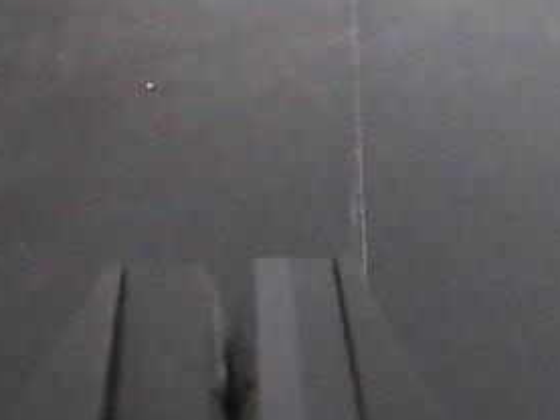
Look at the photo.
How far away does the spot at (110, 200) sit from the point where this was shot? 37.7 centimeters.
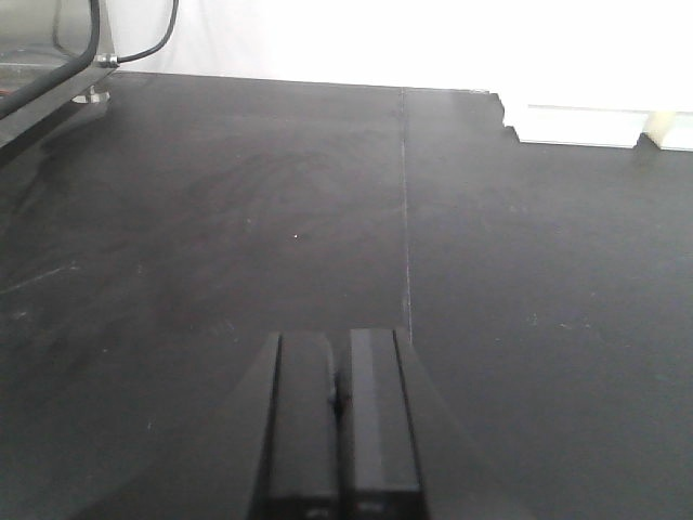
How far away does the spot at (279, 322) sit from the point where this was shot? 35.8 centimeters.
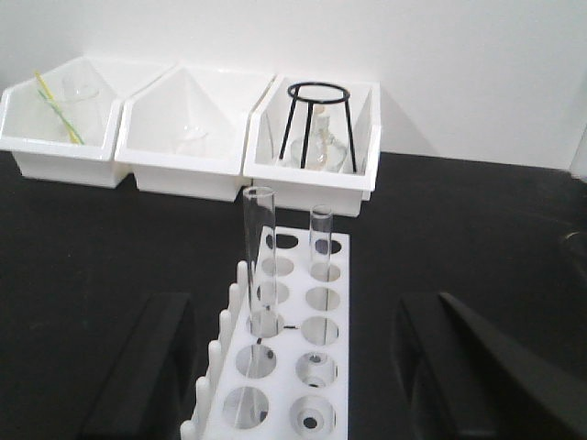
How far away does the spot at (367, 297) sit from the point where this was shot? 44.7 centimeters.
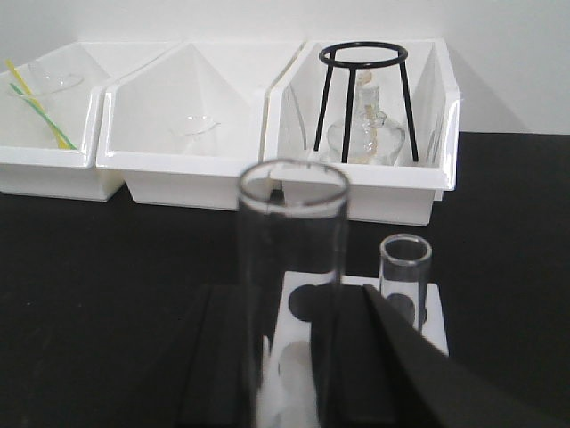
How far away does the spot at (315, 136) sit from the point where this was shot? 48.5 centimeters.
